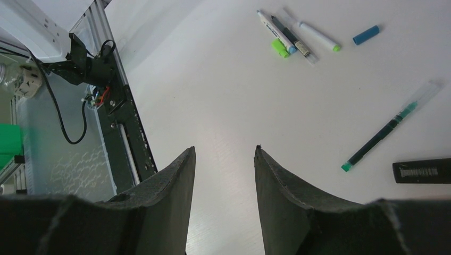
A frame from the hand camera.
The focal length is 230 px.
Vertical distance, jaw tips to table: 211 millimeters
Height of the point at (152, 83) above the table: 0 millimeters
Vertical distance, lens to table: 341 millimeters
